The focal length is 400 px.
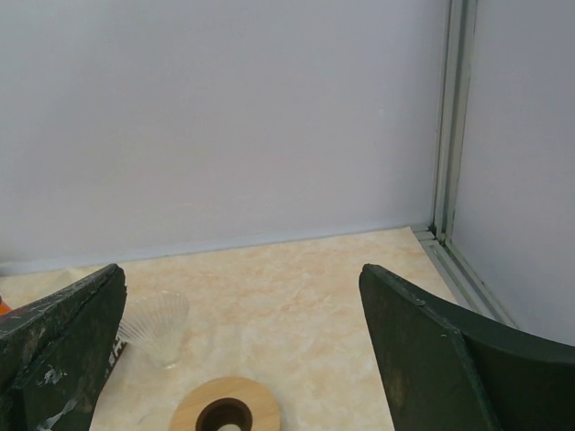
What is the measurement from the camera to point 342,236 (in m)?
0.75

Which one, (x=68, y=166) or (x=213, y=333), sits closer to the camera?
(x=213, y=333)

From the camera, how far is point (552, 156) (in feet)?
1.54

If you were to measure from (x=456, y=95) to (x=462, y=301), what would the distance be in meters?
0.32

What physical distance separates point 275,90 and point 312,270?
0.30 metres

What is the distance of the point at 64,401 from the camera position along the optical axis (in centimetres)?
9.5

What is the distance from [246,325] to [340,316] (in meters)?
0.14

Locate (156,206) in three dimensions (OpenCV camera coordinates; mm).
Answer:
(-248, -16, 732)

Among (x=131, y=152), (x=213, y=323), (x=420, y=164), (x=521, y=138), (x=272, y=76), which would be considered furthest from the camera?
(x=420, y=164)

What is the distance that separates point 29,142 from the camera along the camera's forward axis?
25.83 inches

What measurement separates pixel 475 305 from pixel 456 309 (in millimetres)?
539

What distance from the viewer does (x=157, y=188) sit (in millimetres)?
714

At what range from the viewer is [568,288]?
471 millimetres

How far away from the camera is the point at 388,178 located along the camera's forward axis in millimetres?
738

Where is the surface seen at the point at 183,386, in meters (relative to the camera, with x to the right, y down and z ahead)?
(-0.131, 0.216, 0.488)

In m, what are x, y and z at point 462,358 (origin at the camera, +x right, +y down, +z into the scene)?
(0.035, 0.029, 0.082)

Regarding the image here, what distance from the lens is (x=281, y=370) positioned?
0.50 meters

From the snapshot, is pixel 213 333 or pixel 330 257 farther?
pixel 330 257

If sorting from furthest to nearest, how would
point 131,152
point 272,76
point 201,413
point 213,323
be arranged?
1. point 131,152
2. point 272,76
3. point 213,323
4. point 201,413

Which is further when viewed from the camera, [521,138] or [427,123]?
[427,123]

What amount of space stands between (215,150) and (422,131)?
1.174ft

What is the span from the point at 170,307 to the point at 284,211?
0.27m

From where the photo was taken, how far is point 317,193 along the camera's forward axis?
2.437ft
